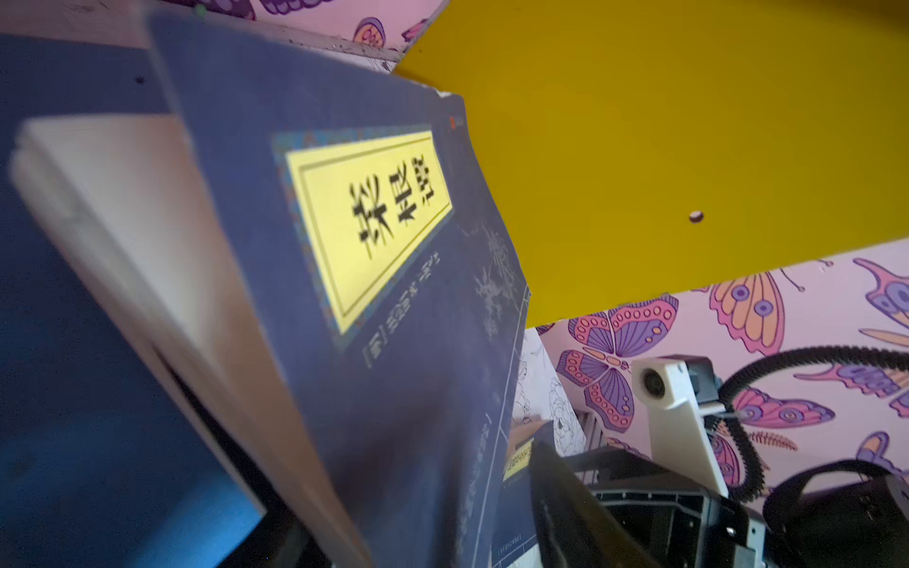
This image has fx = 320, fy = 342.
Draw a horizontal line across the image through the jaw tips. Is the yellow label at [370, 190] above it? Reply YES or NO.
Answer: YES.
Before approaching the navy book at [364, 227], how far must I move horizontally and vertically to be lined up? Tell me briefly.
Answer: 1.8 centimeters left and 6.2 centimeters up.
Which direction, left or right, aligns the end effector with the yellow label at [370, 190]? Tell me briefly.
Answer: Should be left.
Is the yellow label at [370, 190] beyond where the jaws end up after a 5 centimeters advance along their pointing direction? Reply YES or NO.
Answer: NO
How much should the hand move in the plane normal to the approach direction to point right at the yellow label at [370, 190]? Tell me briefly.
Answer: Go 1.7 centimeters left and 6.8 centimeters up.
